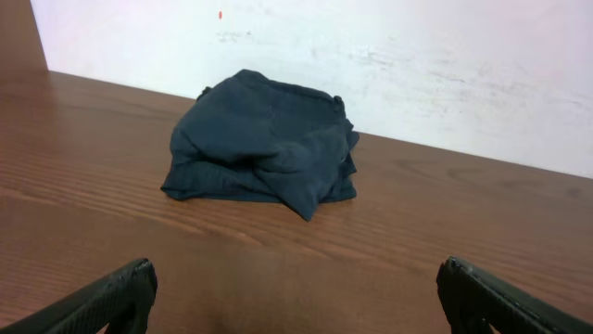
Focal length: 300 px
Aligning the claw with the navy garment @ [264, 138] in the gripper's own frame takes 4 cm to the left and 6 cm down.
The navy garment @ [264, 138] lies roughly 28 cm from the fingertips.
